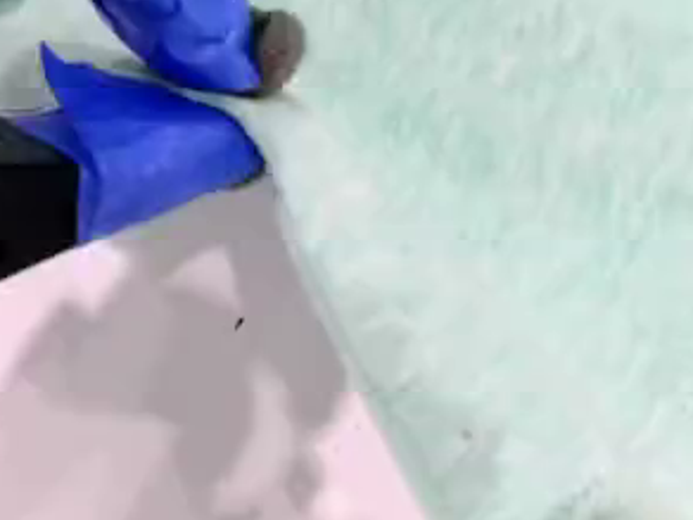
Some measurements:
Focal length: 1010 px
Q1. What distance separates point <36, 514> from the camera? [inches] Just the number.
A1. 7.2

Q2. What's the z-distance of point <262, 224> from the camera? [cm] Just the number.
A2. 17.2

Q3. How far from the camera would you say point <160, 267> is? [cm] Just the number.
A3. 17.9

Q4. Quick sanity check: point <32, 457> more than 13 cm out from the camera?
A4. yep

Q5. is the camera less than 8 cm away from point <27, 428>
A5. nope

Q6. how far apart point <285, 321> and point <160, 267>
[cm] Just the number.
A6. 2.8

